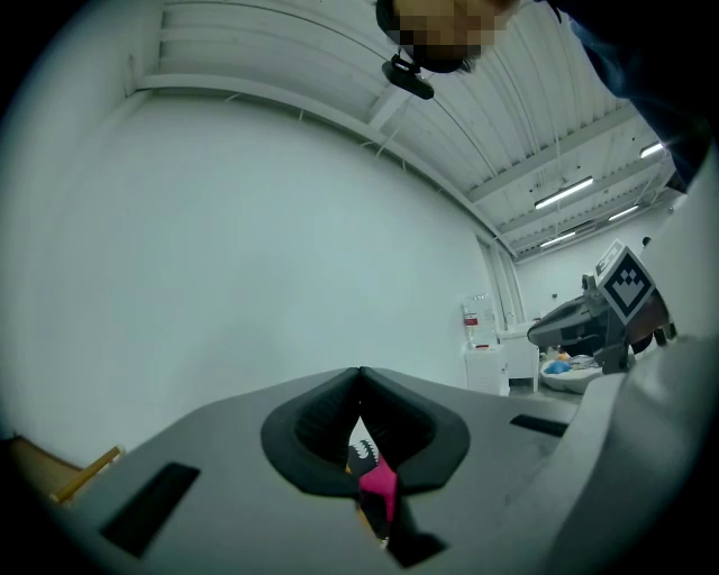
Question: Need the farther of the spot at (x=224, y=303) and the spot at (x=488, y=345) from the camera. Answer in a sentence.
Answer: For the spot at (x=224, y=303) versus the spot at (x=488, y=345), the deeper object is the spot at (x=488, y=345).

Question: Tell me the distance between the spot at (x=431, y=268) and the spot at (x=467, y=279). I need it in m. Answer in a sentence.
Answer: The actual distance between the spot at (x=431, y=268) and the spot at (x=467, y=279) is close to 0.858 m.

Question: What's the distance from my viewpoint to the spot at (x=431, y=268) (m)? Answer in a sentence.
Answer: The camera sees the spot at (x=431, y=268) at a depth of 1.476 m.

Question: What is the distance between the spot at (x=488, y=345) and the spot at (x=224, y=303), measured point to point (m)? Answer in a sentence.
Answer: distance from the spot at (x=488, y=345) to the spot at (x=224, y=303) is roughly 2.007 m

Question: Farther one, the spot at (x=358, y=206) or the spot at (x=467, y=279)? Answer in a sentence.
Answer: Measured from the camera, the farther of the spot at (x=358, y=206) and the spot at (x=467, y=279) is the spot at (x=467, y=279).

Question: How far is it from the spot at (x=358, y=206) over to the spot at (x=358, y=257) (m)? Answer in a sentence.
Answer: The estimated distance from the spot at (x=358, y=257) to the spot at (x=358, y=206) is 0.431 m.

